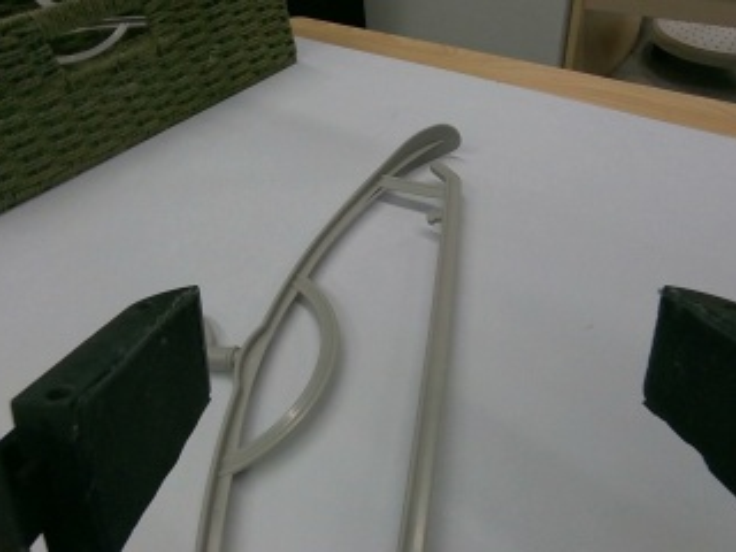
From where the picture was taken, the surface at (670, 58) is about 1708 mm away.
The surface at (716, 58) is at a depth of 1501 mm.
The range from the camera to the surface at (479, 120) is 414 mm.
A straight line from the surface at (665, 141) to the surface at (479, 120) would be 141 mm long.
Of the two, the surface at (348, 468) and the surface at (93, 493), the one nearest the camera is the surface at (93, 493).
